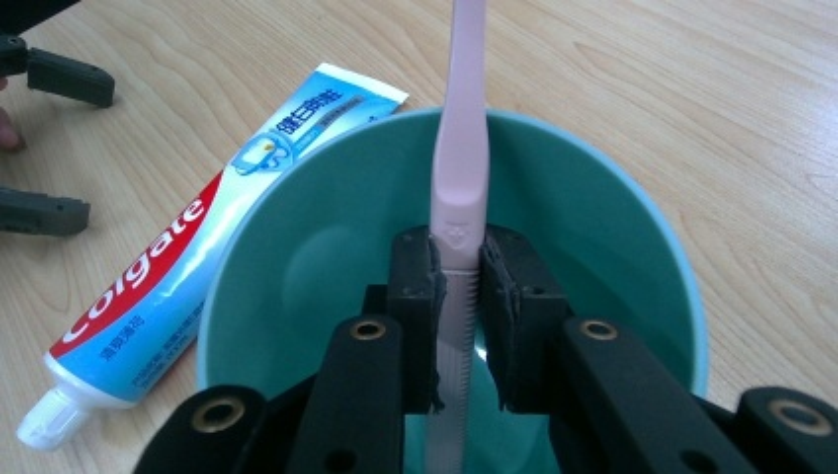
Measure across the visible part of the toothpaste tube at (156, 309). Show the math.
Physical size ≈ 21.1 cm
Endpoints: (28, 444), (374, 81)
Apparent size = √((374 − 28)² + (444 − 81)²) = 501 px
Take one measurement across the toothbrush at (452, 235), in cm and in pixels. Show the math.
Physical size ≈ 1.0 cm
Endpoints: (431, 235), (482, 237)
Apparent size = √((482 − 431)² + (237 − 235)²) = 51 px
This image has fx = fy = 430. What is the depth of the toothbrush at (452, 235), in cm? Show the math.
Depth = focal length × physical size / apparent size = 430 × 1.0 / 51 = 8.4 cm
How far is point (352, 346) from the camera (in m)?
0.066
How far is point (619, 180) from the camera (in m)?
0.082
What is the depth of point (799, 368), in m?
0.149
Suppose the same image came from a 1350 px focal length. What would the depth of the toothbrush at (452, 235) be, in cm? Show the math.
Depth = focal length × physical size / apparent size = 1350 × 1.0 / 51 = 26.5 cm
